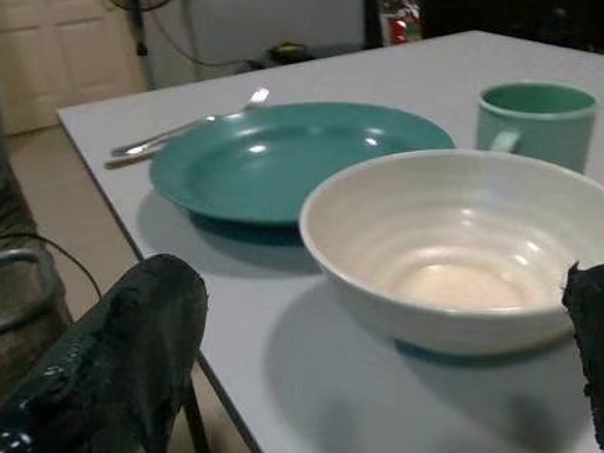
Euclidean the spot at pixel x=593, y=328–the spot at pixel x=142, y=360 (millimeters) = 67
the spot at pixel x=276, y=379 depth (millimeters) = 272
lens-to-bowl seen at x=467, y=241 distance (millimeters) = 310
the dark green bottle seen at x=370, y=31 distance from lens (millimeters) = Not in this picture
